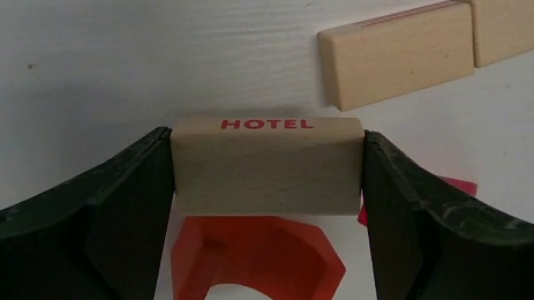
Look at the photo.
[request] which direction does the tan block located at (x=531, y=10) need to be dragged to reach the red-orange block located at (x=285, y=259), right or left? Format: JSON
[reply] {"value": "left"}
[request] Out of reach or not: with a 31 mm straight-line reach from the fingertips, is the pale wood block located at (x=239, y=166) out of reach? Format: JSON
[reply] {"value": false}
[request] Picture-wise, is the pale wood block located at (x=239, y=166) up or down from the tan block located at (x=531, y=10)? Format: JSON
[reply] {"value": "down"}
